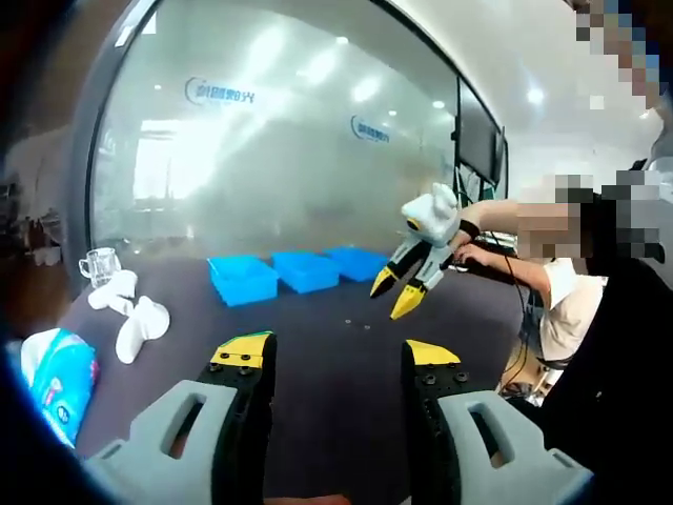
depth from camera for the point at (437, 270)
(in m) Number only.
0.308
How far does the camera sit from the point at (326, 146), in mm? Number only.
781
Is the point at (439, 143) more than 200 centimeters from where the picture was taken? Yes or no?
No
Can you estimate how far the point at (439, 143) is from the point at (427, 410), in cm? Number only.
153.9
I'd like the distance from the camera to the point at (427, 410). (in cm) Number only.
5.4
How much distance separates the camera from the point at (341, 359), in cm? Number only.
26.9
